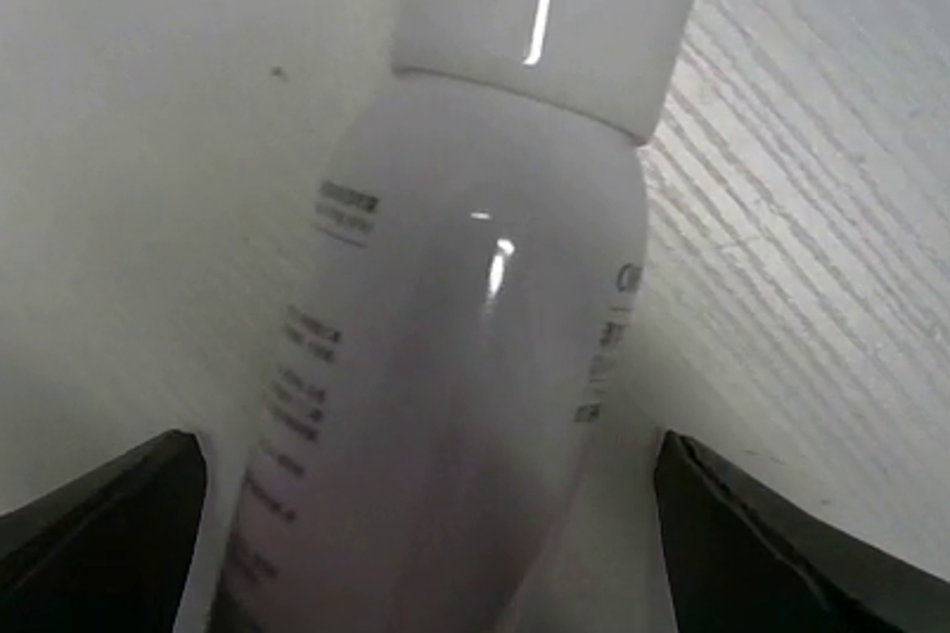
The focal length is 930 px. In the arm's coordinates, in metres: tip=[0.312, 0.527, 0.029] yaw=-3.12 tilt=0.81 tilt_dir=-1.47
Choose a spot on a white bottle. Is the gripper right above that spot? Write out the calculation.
White bottle: at (458, 316)
Going straight down, the gripper lands at: (428, 458)
Offset right in the picture ≈ 0.009 m
Offset up in the picture ≈ 0.025 m
Picture right, in the arm's axes = (cos(yaw), sin(yaw)) = (cos(-3.12), sin(-3.12)) = (-1.000, -0.022)
Picture up, in the arm's axes = (-sin(yaw), cos(yaw)) = (0.022, -1.000)
Move = offset right · picture right + offset up · picture up = 0.009 · (-1.000, -0.022) + 0.025 · (0.022, -1.000) = (-0.008, -0.025) m
Target = tip + move = (0.312, 0.527) + (-0.008, -0.025) = (0.304, 0.502) m
Length of the move = √((-0.008)² + (-0.025)²) = 0.026 m
Lined up (within 0.02 m)? 0.026 ≥ 0.02, so no
